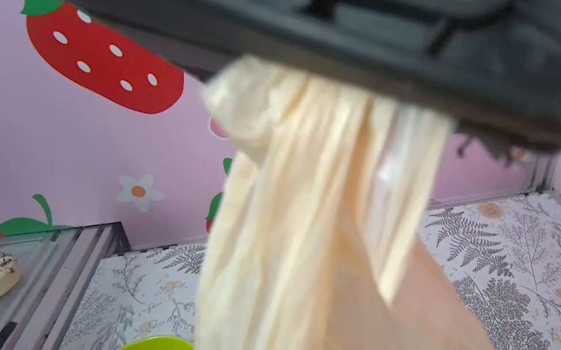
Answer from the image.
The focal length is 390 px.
<question>Report the point-to-point distance between pixel (38, 185) and pixel (209, 192).
Options: 41.3cm | 22.1cm | 11.8cm | 77.3cm</question>
<answer>22.1cm</answer>
<question>Is it the case that pixel (100, 191) is closer to the camera than pixel (71, 22)?
Options: No | Yes</question>
<answer>No</answer>
<question>Pixel (209, 192) — depth?
Options: 113.5cm | 21.8cm | 65.5cm | 37.8cm</question>
<answer>65.5cm</answer>
<question>camera to pixel (38, 185) distance pls
Options: 16.1cm | 64.7cm | 25.6cm | 40.7cm</question>
<answer>64.7cm</answer>
